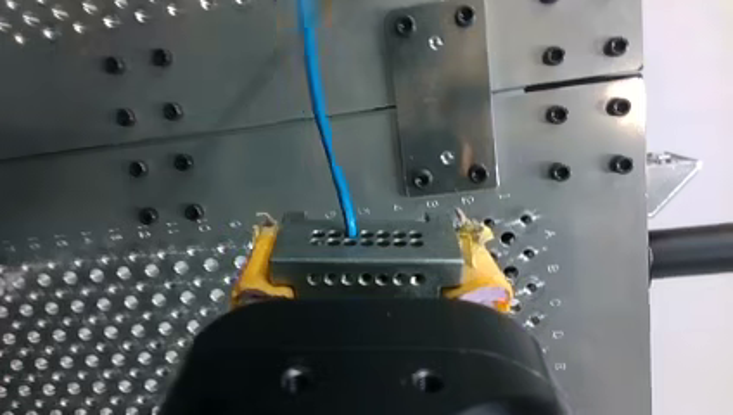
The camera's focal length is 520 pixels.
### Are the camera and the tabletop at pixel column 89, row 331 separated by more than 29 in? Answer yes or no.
no

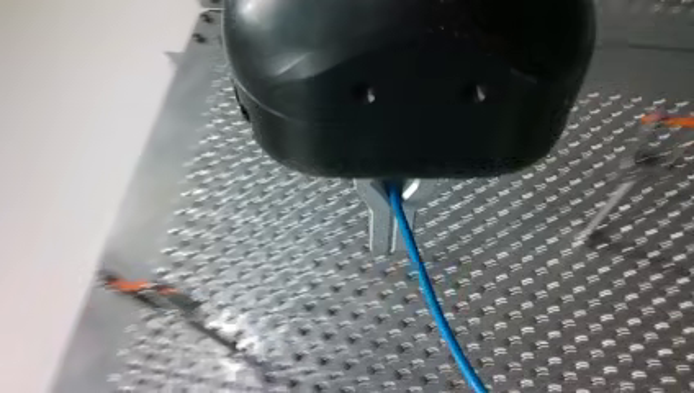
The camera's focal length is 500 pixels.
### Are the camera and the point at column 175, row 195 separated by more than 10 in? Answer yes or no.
yes

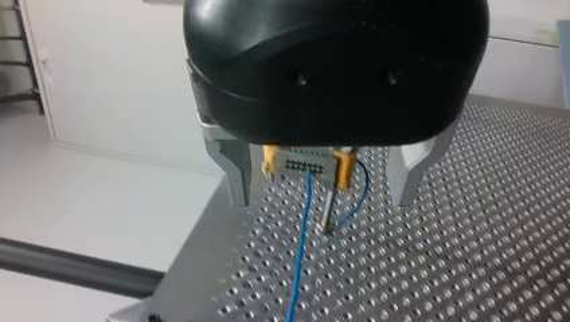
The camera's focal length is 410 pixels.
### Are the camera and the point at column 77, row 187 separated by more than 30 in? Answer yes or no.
yes

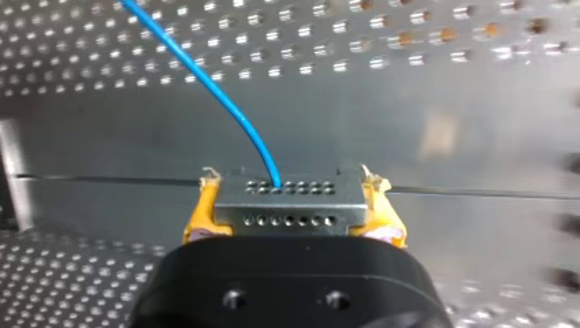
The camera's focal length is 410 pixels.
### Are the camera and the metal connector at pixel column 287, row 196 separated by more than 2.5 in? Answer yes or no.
yes

